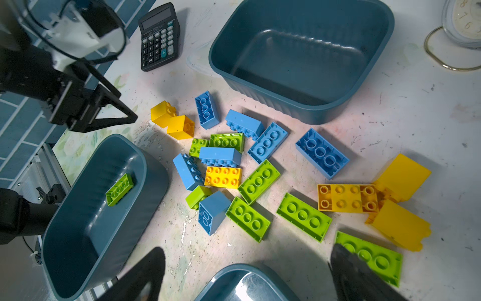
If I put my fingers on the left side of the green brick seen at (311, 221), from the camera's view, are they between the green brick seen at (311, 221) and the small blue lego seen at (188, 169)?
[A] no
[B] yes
B
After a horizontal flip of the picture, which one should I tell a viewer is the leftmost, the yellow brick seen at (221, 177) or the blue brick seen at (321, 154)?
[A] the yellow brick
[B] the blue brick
B
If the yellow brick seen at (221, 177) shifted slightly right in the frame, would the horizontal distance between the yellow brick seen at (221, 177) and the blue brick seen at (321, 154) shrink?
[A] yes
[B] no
A
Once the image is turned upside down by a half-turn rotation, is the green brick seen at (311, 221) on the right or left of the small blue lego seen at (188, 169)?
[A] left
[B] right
A
